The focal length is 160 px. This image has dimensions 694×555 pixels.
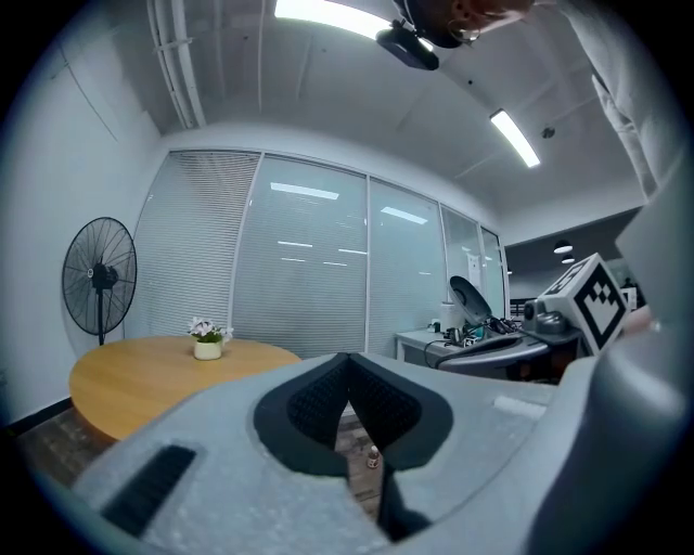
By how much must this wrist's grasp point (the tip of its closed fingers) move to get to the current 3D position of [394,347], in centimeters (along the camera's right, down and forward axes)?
(44.6, 66.2, 134.5)

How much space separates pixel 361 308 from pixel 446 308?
775 millimetres

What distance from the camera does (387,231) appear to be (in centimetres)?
162.1

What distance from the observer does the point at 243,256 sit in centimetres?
113.2

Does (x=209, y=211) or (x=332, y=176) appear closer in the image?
(x=209, y=211)

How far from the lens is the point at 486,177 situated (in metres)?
2.431

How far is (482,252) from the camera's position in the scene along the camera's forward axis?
228.3cm

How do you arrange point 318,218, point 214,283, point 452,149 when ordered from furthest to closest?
1. point 452,149
2. point 318,218
3. point 214,283

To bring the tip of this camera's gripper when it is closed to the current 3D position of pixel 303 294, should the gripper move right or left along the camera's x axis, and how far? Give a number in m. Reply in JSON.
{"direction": "left", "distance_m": 0.351}

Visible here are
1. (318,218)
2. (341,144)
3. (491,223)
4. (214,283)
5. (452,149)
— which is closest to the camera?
(214,283)

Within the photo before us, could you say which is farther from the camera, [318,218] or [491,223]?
[491,223]

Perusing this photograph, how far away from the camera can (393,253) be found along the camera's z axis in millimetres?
1604

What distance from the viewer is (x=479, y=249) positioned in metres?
2.278

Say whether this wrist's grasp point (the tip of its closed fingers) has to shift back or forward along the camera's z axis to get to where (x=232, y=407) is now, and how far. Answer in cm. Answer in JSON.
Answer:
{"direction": "back", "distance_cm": 7.2}

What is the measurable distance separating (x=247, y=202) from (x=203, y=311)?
937 millimetres

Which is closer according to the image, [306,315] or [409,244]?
[306,315]

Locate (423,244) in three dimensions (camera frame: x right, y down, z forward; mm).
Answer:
(888, -332, 1778)

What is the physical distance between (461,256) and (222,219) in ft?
9.142

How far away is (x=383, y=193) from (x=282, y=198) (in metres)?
1.069

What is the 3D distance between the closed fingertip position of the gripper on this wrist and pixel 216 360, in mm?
826

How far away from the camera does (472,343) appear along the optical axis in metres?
0.839

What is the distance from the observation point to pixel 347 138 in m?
1.652

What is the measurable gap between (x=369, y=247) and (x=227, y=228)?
123.5cm

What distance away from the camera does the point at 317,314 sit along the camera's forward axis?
4.155 ft

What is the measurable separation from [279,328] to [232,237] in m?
0.798

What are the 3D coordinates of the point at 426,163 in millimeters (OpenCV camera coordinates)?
(1233, -1700, 2097)

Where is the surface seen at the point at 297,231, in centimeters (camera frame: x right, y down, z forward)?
(-40.8, -34.7, 130.6)
